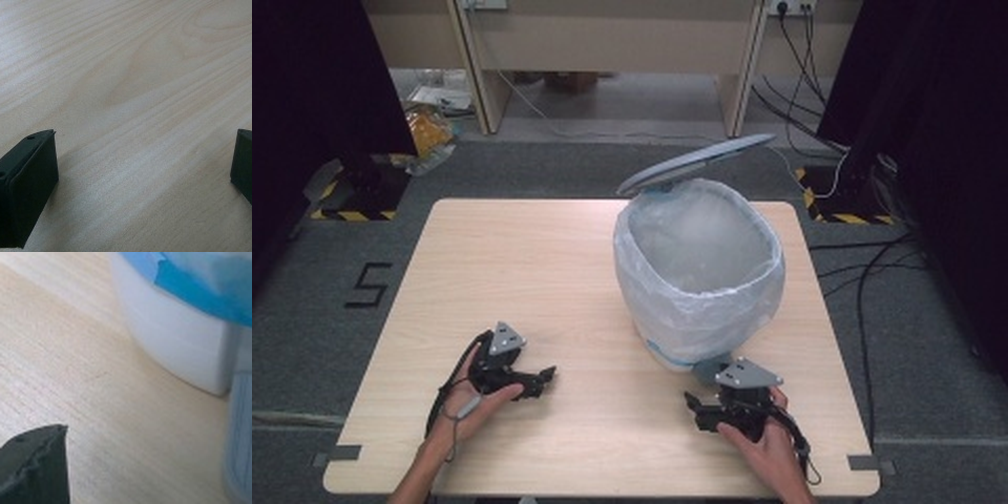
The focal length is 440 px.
The point at [44, 401] lies at roughly 135 mm from the camera.
The distance from the camera to the point at [41, 319] is 157 mm.
In this image, the depth of the point at [100, 310] is roughly 158 mm.
The point at [70, 410] has a depth from the camera of 132 mm.
Depth comparison of the point at [164, 453] and the point at [50, 331]: the farther is the point at [50, 331].
The distance between the lens and the point at [105, 334] is 151 mm.
